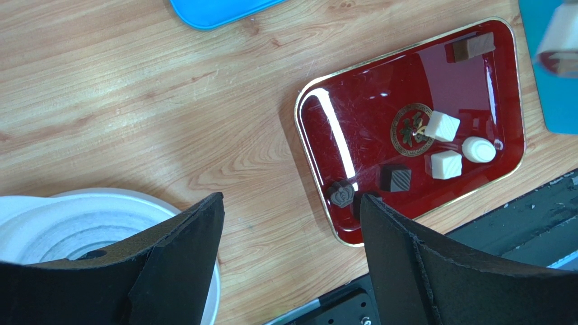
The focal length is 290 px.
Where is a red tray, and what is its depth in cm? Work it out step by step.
Pixel: (352, 108)
Edges: (394, 52), (448, 202)
Apparent span = sqrt((448 - 394)^2 + (202 - 52)^2) = 159 px
Physical span ≈ 16.8 cm
Distance = focal length * physical span / apparent span = 290 * 16.8 / 159 = 30.6 cm
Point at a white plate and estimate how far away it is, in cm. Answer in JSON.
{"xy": [67, 224], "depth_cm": 23.1}
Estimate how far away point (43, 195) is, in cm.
23.2
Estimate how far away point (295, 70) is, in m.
0.262
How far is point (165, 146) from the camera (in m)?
0.248
